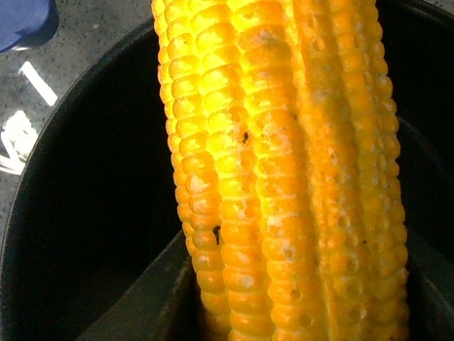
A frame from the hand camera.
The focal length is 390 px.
If the image is revealed gradually from the bottom up, which of the lid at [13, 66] or the corn appears last?
the lid

Looking from the camera, should the label 'the lid is on the right of the corn' be rejected?
yes

If a spotlight sweeping sideways lit the corn first and then the lid, which way was it moving, right or left?
left

Is the claim 'the corn is nearer the camera than the lid' true?
yes

If they were exactly equal in size, which would fill more of the frame: the lid or the corn?
the corn

